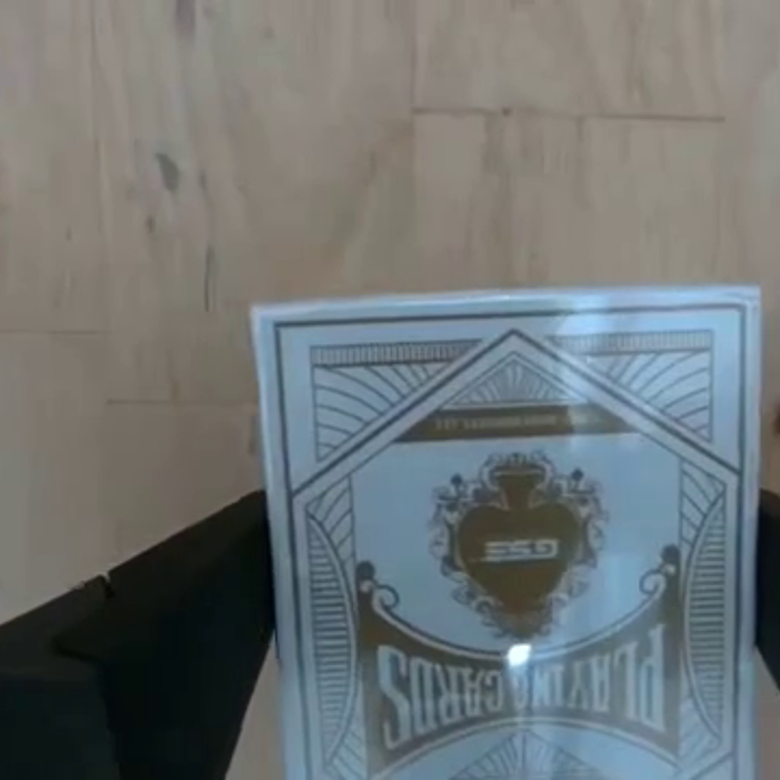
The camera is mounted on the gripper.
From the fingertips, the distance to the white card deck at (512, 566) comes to 17 mm.
